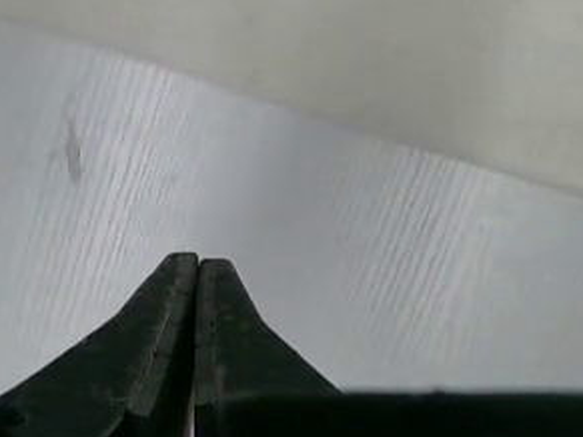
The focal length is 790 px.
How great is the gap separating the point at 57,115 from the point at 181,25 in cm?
6.7

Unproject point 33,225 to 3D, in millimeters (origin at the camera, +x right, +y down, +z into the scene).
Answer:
(-115, 3, 340)

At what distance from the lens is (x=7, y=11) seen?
1.065ft

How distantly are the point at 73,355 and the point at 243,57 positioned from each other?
0.836 feet

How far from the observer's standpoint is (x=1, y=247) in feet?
1.12

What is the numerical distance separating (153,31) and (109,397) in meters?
0.27

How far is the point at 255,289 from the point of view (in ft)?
1.15

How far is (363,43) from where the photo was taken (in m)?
0.34

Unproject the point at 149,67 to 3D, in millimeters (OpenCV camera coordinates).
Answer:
(-62, -65, 333)

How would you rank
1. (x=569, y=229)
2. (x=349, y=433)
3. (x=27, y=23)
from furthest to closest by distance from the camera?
(x=569, y=229) → (x=27, y=23) → (x=349, y=433)

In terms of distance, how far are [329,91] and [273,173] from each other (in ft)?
0.14

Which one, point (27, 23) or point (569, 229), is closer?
point (27, 23)

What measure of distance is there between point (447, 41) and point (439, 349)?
0.14 meters

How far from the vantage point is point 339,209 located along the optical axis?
346 millimetres

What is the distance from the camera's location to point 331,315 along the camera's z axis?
352mm

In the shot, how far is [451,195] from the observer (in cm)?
34.7

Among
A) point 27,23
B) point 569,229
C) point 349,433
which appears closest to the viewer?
point 349,433

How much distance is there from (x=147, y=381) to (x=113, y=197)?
26.1cm

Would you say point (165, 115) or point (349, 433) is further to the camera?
point (165, 115)

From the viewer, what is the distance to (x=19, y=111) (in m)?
0.33

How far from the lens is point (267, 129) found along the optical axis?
339 millimetres

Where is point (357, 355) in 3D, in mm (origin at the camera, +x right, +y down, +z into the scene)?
(29, 61, 355)

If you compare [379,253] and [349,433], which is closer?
[349,433]
